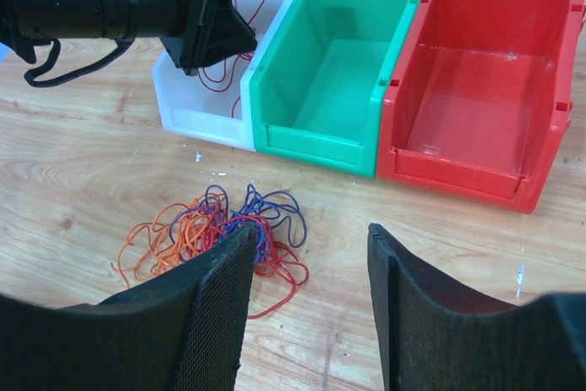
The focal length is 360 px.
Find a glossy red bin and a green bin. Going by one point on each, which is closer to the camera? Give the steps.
Glossy red bin: pixel (479, 103), depth: about 33.5 cm
Green bin: pixel (319, 81), depth: about 39.8 cm
Comparison: 33.5 < 39.8
Closer: glossy red bin
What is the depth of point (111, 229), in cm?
39.4
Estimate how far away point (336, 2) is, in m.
0.37
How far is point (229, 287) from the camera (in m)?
0.10
